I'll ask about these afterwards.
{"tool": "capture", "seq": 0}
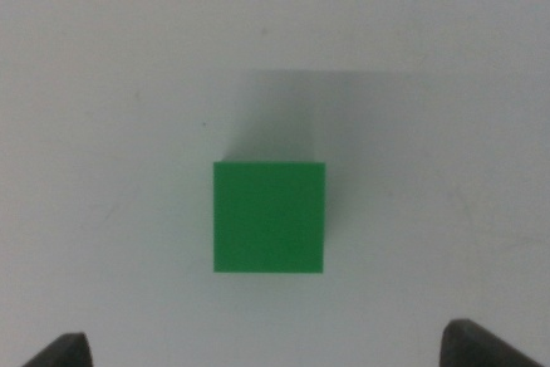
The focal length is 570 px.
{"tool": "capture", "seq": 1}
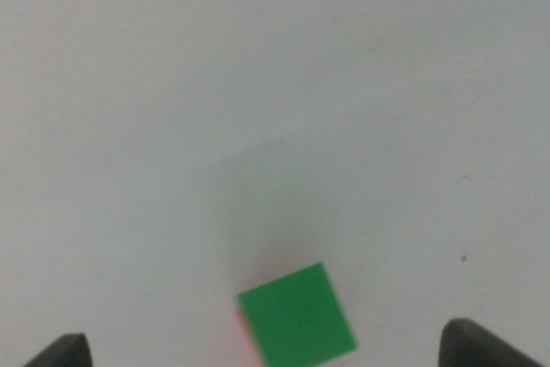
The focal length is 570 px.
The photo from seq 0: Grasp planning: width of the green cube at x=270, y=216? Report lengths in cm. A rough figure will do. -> 5 cm
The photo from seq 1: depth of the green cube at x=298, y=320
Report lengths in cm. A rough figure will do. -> 29 cm
